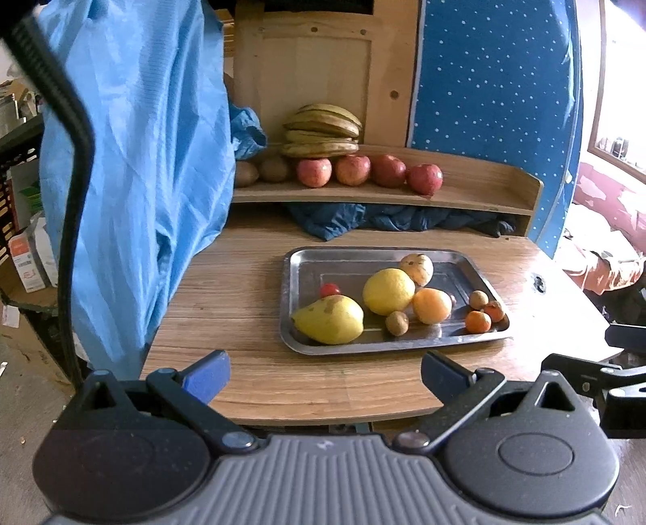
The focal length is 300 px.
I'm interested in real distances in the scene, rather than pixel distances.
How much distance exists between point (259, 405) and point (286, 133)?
1.599 ft

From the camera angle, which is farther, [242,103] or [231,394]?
[242,103]

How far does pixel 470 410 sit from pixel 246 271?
39.0 cm

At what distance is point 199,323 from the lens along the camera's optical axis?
0.333 m

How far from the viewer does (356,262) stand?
45.4 cm

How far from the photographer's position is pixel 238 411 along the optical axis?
24.9 centimetres

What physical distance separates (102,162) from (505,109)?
0.736 m

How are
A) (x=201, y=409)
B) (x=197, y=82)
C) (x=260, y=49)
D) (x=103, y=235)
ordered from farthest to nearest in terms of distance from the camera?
(x=260, y=49)
(x=197, y=82)
(x=103, y=235)
(x=201, y=409)

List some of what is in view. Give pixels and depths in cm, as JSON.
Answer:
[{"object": "striped melon", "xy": [416, 269], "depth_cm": 38.4}, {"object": "light blue cloth", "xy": [133, 161], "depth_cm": 25.8}, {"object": "lemon", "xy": [387, 291], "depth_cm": 33.6}, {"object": "orange fruit", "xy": [432, 305], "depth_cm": 33.2}, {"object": "yellow pear", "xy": [329, 318], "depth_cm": 29.5}, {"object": "steel tray", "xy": [306, 258], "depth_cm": 44.8}]

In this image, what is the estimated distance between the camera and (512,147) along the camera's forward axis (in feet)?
1.824

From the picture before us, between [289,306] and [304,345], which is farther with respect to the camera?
[289,306]

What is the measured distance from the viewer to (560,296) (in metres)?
0.408

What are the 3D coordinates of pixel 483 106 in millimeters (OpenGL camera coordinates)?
(340, 373, -497)

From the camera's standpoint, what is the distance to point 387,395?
10.78 inches

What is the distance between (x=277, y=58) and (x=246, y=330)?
489 millimetres

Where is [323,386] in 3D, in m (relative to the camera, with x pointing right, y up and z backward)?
(-0.003, -0.104, -0.280)

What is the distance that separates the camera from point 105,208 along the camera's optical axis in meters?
0.256

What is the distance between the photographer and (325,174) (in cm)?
50.0
